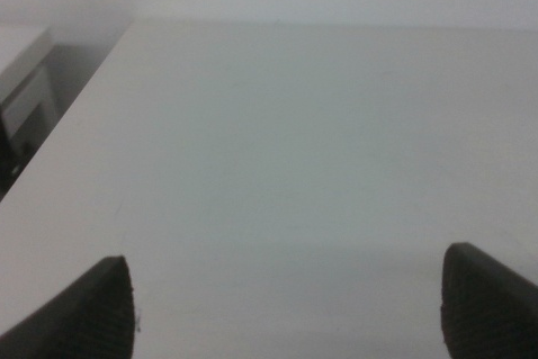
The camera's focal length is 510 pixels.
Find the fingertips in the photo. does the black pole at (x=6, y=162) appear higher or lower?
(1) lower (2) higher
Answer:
(2) higher
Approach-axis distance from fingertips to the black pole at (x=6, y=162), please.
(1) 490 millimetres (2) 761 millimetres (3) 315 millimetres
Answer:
(3) 315 millimetres
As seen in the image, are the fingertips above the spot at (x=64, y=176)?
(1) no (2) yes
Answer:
(1) no
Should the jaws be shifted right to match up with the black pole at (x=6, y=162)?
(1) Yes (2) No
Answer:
(2) No
